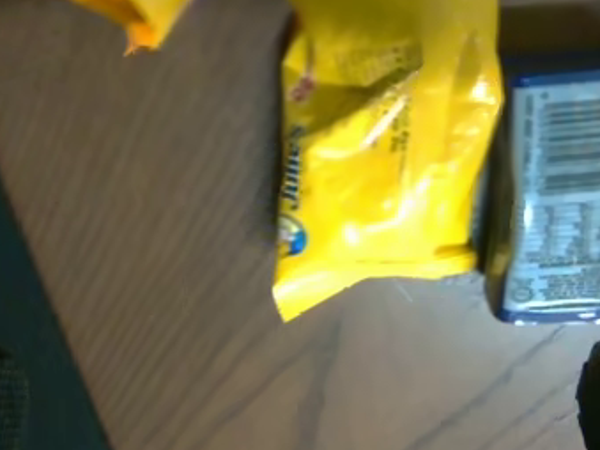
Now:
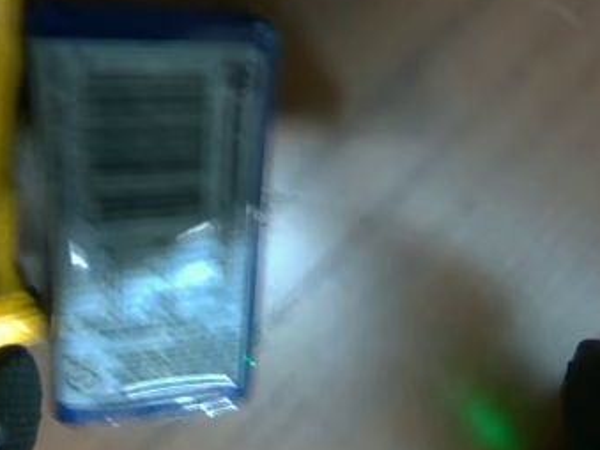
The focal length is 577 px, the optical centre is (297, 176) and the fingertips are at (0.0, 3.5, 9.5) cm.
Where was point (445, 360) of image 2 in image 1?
out of view
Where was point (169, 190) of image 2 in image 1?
[591, 172]
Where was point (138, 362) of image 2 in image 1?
[559, 285]
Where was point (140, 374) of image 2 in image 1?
[559, 294]
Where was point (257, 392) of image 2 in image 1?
out of view
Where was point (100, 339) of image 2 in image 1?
[537, 269]
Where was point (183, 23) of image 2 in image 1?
out of view
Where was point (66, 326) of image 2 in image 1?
[518, 259]
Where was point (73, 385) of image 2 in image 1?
[516, 298]
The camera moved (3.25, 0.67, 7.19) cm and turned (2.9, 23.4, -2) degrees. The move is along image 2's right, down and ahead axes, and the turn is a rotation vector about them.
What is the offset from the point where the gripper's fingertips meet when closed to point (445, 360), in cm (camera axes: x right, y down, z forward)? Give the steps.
Same point in image 1: out of view, so can't triangulate
Depth by eye ≈ 16.1 cm
Right of the camera = (x − centre x) × depth / focal length = (445 − 297) × 16.1 / 577 = 4.1 cm
Down from the camera = (y − centre y) × depth / focal length = (360 − 176) × 16.1 / 577 = 5.1 cm
Offset = (right, down, depth) − fingertips = (4.1, 5.1, 16.1) − (0.0, 3.5, 9.5) = (4.1, 1.6, 6.6) cm
Between the fingers? no
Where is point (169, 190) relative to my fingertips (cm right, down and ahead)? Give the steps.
Same point in image 1: (591, 172)
Lens distortion: small
With the camera's turn undone = (591, 172) rotated by (-2.9, -23.4, 2) degrees = (333, 206)
Parallax in x = 333 − 169 = 164 px
Pixels from centre = 333 − 297 = 36 px
Depth = (focal length × move right − pixels from centre × move ahead) / parallax = (577 × 3.25 − 36 × 7.19) / 164 = (1875.25 − 258.84) / 164 = 1616.41 / 164 = 9.9 cm
Right of the camera = (x − centre x) × depth / focal length = (169 − 297) × 9.9 / 577 = -2.2 cm
Down from the camera = (y − centre y) × depth / focal length = (190 − 176) × 9.9 / 577 = 0.2 cm
Offset = (right, down, depth) − fingertips = (-2.2, 0.2, 9.9) − (0.0, 3.5, 9.5) = (-2.2, -3.3, 0.4) cm
Between the fingers? no
